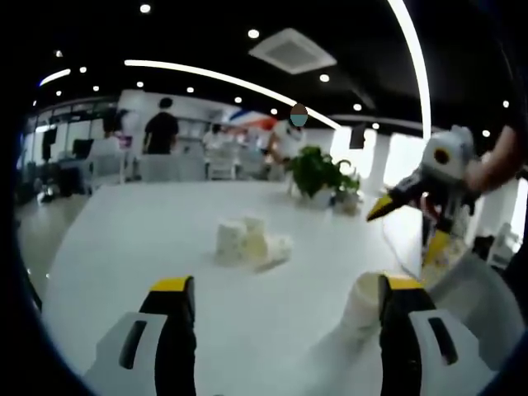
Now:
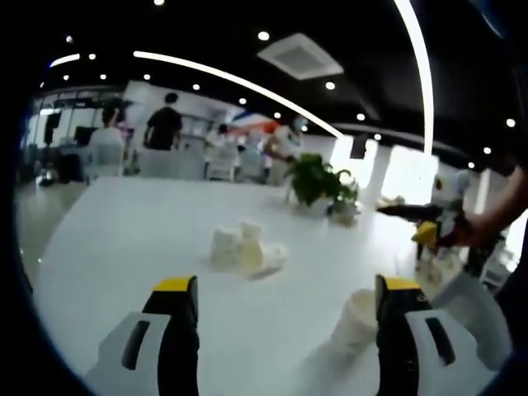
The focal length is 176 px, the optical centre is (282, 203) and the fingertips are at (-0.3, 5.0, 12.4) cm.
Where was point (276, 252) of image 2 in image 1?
[280, 244]
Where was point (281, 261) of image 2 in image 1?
[287, 252]
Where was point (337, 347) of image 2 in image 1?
[348, 332]
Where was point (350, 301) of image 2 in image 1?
[356, 286]
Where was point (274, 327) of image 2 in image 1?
[282, 316]
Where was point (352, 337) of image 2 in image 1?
[362, 321]
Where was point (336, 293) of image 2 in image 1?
[341, 279]
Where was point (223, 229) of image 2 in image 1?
[226, 224]
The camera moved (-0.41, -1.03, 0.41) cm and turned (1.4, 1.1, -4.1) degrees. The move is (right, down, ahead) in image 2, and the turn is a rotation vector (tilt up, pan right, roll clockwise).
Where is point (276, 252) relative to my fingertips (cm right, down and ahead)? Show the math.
Match in image 1: (280, 244)
Lens distortion: small
Corrected for the turn = (280, 244) rotated by (-1.4, -1.1, 4.1) degrees = (273, 248)
Parallax in y = 248 - 252 = -4 px, too small to triangulate
Depth by eye ≈ 34.3 cm
Right of the camera ≈ -1.3 cm
Down from the camera ≈ 10.0 cm
From the fingertips = (right, down, depth) - fingertips = (-1.3, 10.0, 34.3) - (-0.3, 5.0, 12.4) = (-1.0, 5.0, 21.9) cm
Between the fingers? no
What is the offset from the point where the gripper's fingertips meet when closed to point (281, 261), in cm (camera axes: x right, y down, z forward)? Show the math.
Match in image 1: (287, 252)
Lens distortion: small
Corrected for the turn = (287, 252) rotated by (-1.4, -1.1, 4.1) degrees = (280, 257)
Parallax in y = 257 - 261 = -4 px, too small to triangulate
Depth by eye ≈ 35.7 cm
Right of the camera ≈ -0.2 cm
Down from the camera ≈ 12.2 cm
From the fingertips = (right, down, depth) - fingertips = (-0.2, 12.2, 35.7) - (-0.3, 5.0, 12.4) = (0.1, 7.2, 23.3) cm
Between the fingers? no
